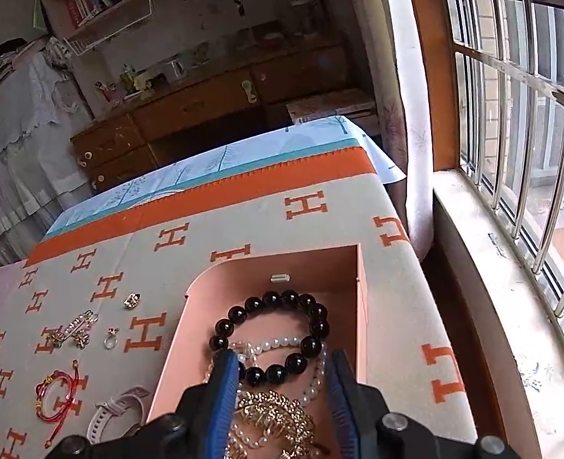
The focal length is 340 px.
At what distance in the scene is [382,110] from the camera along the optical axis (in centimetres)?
75.5

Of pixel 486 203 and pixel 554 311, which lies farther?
pixel 486 203

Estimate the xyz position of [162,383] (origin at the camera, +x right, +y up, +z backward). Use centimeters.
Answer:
(-8.0, -9.9, -19.3)

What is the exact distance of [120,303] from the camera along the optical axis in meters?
0.344

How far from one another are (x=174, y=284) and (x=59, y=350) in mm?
172

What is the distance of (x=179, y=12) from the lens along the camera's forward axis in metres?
1.370

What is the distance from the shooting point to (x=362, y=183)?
0.382 m

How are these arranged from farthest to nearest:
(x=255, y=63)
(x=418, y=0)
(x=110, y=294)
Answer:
(x=255, y=63)
(x=418, y=0)
(x=110, y=294)

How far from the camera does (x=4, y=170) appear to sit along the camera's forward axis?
1236 mm

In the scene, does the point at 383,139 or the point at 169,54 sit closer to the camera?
the point at 383,139

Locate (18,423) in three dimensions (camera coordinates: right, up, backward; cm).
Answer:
(-30.3, -20.7, -24.0)

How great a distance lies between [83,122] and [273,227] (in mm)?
1520

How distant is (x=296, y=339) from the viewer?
0.773 feet

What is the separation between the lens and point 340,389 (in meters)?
0.092

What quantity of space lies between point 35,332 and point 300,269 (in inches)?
15.24

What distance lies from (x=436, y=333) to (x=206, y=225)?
11.64 inches

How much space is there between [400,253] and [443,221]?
2.282 ft

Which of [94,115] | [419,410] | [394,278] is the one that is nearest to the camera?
[419,410]

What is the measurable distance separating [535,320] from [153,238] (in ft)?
2.322

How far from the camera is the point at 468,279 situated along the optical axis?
0.734 metres

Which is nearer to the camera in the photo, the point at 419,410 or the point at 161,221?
the point at 419,410

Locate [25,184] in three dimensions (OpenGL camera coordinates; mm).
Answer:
(-1223, 262, -1250)

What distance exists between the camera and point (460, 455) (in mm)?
60
